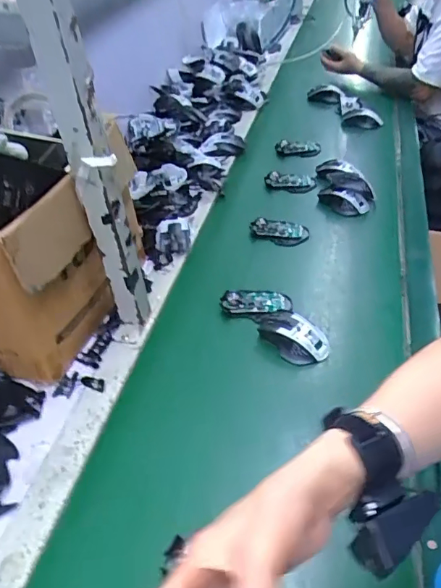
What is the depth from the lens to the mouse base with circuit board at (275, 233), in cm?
95.8
